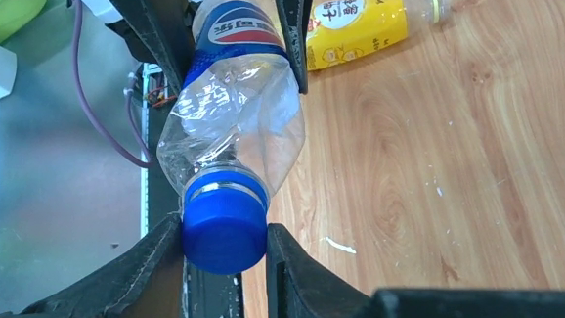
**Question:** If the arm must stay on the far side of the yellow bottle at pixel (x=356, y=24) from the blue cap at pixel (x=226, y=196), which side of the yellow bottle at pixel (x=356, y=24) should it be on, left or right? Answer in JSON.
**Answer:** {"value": "right"}

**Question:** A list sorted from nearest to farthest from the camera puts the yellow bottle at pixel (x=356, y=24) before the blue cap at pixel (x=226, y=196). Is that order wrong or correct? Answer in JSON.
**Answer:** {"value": "wrong"}

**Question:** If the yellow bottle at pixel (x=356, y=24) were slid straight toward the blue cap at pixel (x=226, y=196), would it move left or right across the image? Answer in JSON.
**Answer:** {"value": "left"}

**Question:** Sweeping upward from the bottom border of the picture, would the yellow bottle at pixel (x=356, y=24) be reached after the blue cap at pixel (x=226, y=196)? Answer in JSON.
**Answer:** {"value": "yes"}

